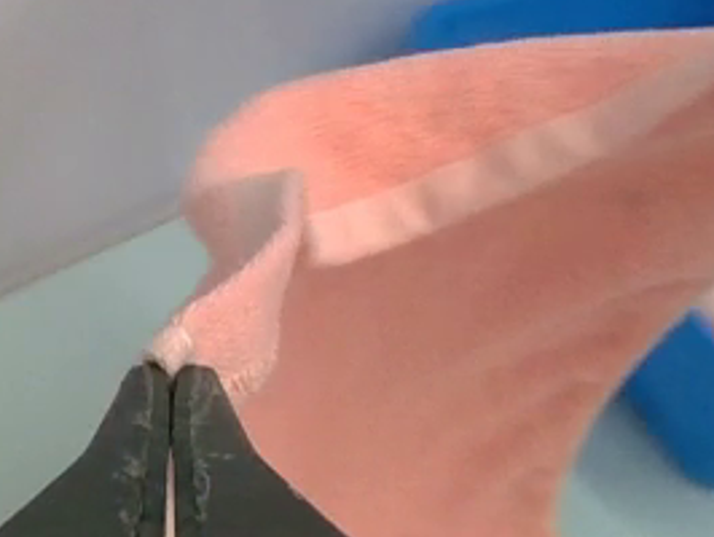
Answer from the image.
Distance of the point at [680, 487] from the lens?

27.1 in

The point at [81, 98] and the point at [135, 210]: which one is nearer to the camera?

The point at [81, 98]

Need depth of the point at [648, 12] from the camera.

34.4 in

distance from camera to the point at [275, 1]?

25.4 in

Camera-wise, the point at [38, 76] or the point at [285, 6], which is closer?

The point at [38, 76]

